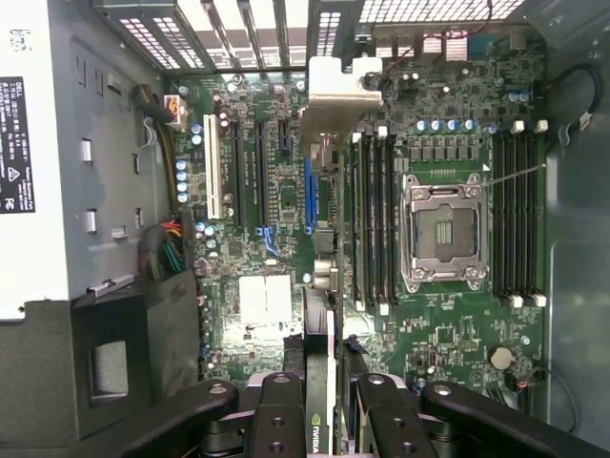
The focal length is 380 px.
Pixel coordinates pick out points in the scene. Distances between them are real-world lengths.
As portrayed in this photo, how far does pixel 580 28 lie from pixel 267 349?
1.093ft

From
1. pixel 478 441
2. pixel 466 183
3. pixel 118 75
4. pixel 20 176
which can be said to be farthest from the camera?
pixel 466 183

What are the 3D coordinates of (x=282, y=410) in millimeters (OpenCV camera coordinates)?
(-5, 41, 87)

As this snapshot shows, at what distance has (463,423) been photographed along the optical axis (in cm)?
9.0

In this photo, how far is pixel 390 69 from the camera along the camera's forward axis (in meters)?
0.316

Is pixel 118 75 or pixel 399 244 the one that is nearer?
pixel 118 75

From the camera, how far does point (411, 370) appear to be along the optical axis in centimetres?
33.5

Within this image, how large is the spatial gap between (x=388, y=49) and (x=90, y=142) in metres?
0.233

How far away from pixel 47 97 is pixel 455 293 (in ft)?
1.054

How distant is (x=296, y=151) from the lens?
0.323 meters

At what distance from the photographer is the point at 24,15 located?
0.174 m

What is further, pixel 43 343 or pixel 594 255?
pixel 594 255

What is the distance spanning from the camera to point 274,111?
0.321 m

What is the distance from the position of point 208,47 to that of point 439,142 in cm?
20.2

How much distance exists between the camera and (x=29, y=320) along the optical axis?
7.16 inches

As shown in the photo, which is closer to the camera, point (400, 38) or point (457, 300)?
point (400, 38)

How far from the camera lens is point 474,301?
332 mm

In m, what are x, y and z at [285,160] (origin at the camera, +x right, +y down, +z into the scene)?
(-0.016, -0.062, 0.323)

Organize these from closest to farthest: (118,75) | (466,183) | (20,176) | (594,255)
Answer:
(20,176), (118,75), (594,255), (466,183)

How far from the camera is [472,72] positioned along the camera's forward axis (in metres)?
0.319

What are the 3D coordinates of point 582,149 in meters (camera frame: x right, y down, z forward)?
(0.215, -0.065, 0.287)

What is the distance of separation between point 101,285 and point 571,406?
366 mm

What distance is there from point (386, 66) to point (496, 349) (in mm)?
264
